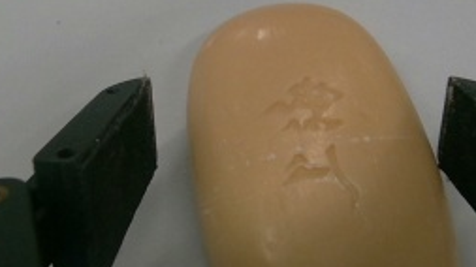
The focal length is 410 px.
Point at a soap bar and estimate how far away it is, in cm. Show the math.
Location: (322, 196)
Endpoints: (194, 178), (427, 145)
Apparent size = √((427 - 194)² + (178 - 145)²) = 235 px
Real size ≈ 5.4 cm
Depth = focal length · real size / apparent size = 410 · 5.4 / 235 = 9.4 cm
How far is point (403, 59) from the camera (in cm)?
13.2
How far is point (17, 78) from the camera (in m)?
0.128
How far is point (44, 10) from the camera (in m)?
0.141
